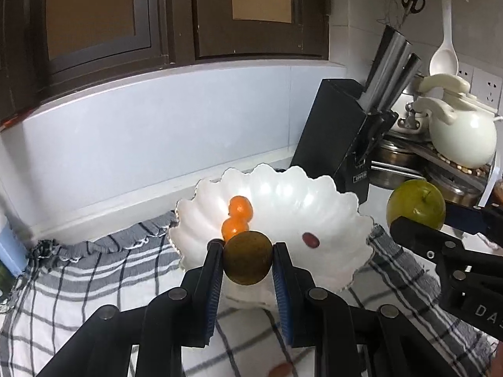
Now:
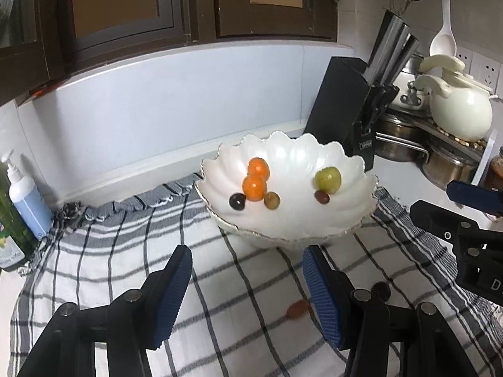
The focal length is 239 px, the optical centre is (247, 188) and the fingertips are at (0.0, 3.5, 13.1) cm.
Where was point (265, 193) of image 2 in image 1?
[246, 236]
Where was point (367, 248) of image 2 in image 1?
[359, 298]
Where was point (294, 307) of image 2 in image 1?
[277, 369]
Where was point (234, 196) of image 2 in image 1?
[212, 242]
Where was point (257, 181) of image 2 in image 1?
[238, 225]
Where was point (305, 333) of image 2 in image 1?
out of view
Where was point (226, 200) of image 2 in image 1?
[203, 245]
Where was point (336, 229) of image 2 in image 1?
[327, 278]
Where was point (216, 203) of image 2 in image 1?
[192, 250]
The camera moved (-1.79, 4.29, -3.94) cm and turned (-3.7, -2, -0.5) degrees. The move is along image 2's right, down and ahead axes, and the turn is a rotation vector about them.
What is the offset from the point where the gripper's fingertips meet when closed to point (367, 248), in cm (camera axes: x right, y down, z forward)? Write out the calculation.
Match in image 1: (359, 298)
Lens distortion: too large to triangulate
Estimated depth ≈ 31.5 cm
Right of the camera ≈ 17.8 cm
Down from the camera ≈ 8.9 cm
From the fingertips = (right, down, depth) - fingertips = (17.8, 8.9, 31.5) - (0.0, 3.5, 13.1) = (17.8, 5.4, 18.4) cm
Would the fingertips close on that exact spot? no
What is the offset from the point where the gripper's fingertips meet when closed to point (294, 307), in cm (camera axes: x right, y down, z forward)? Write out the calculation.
Match in image 1: (277, 369)
Lens distortion: too large to triangulate
Estimated depth ≈ 24.5 cm
Right of the camera ≈ 5.4 cm
Down from the camera ≈ 13.5 cm
From the fingertips = (right, down, depth) - fingertips = (5.4, 13.5, 24.5) - (0.0, 3.5, 13.1) = (5.4, 10.0, 11.4) cm
Would the fingertips close on that exact spot? no
